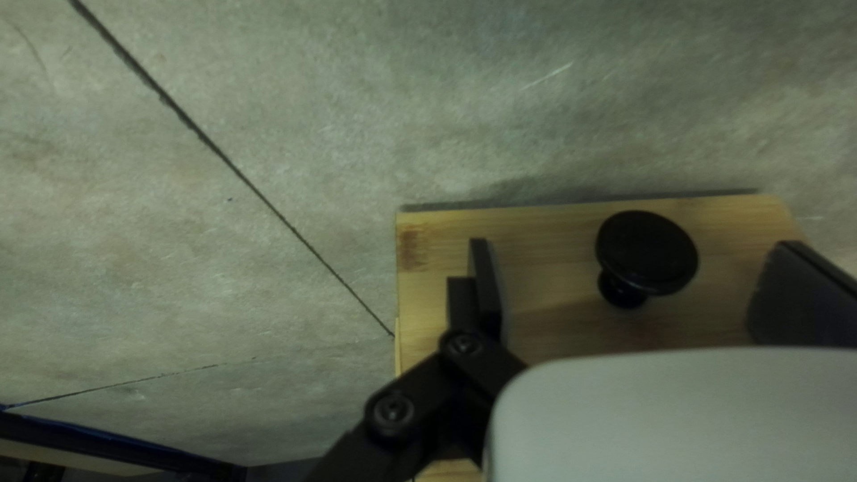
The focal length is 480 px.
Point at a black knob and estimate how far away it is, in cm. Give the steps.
Pixel: (644, 255)
Edges: (598, 262), (697, 253)
Apparent size = √((697 - 598)² + (262 - 253)²) = 99 px
True size ≈ 3.1 cm
Depth = focal length · true size / apparent size = 480 · 3.1 / 99 = 15.0 cm
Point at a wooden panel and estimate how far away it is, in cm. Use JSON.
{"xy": [544, 236], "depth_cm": 18.2}
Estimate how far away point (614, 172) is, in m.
0.19
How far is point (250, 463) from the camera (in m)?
0.59
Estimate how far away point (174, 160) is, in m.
0.16
